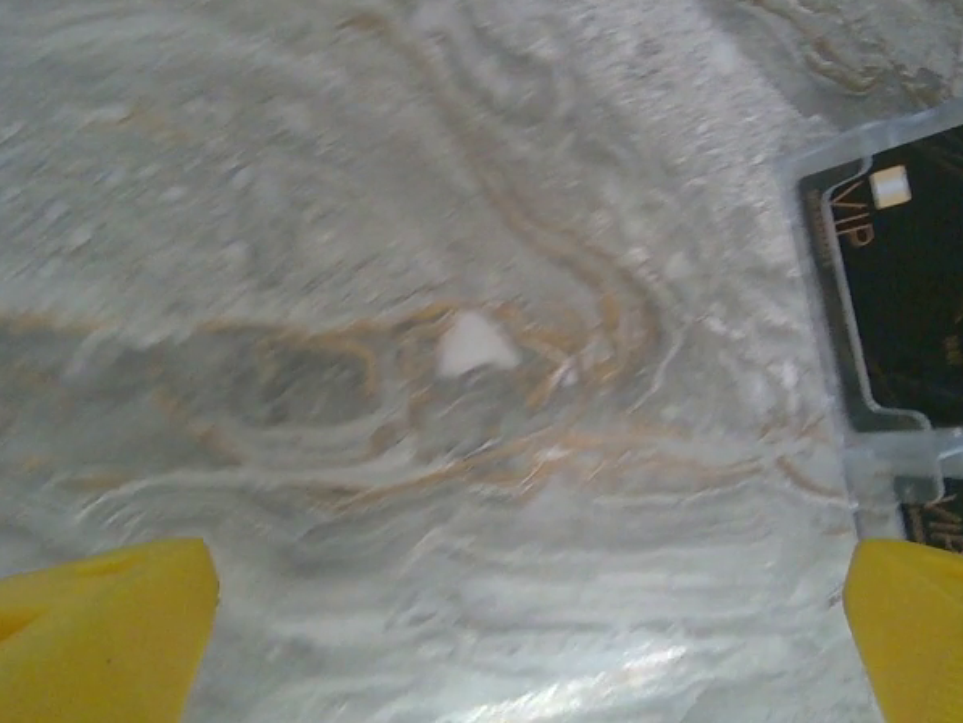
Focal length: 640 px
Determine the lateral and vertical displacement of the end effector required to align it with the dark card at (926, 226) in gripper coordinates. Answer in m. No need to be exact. 0.12 m right / 0.02 m up
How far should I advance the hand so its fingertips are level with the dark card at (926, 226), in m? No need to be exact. 0.11 m
